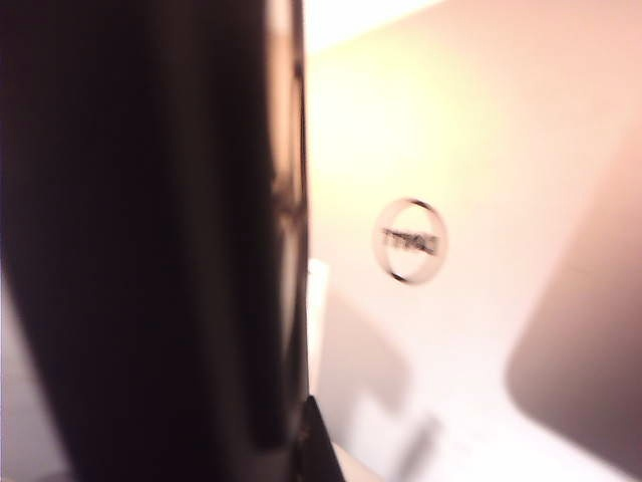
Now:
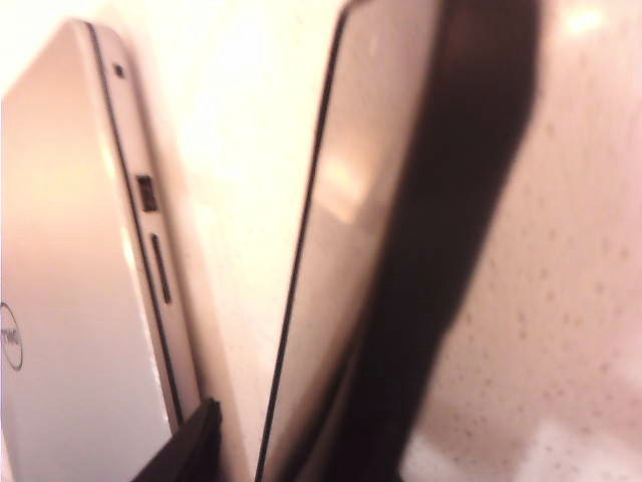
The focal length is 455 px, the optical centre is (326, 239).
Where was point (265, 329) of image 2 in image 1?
out of view
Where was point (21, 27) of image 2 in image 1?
out of view
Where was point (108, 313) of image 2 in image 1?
out of view
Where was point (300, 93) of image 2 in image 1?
out of view
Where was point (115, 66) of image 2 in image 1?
out of view
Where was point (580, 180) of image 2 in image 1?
out of view
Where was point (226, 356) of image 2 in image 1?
out of view
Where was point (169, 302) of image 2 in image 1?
out of view
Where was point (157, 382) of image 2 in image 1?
out of view
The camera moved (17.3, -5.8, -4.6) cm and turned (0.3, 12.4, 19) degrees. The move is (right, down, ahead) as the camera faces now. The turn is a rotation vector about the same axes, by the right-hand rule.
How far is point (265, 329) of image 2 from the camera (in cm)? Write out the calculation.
In image 1: out of view, so can't triangulate
Depth by eye ≈ 15.6 cm
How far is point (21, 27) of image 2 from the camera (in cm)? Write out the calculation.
In image 1: out of view, so can't triangulate
Depth by eye ≈ 24.7 cm
